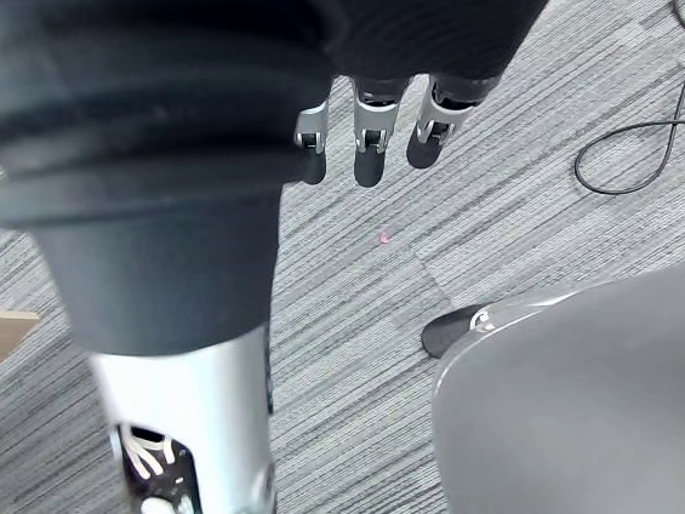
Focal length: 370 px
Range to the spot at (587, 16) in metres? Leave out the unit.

0.635

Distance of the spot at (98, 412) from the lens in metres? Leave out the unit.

0.655

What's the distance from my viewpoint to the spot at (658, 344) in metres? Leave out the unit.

0.142

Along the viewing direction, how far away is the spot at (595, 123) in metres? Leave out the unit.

0.606

